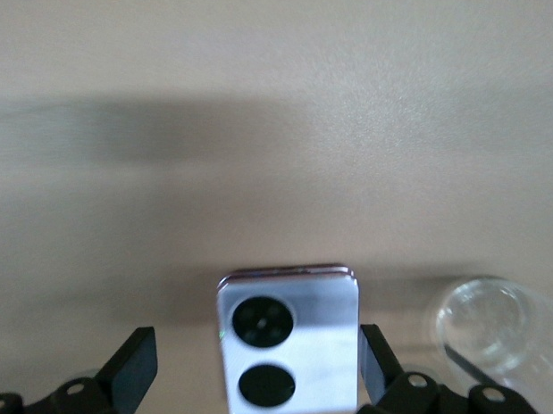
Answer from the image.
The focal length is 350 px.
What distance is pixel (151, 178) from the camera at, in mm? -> About 174mm
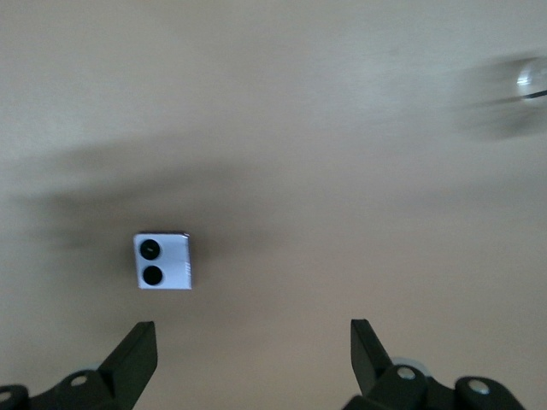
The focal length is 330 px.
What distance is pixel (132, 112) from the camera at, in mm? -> About 434mm
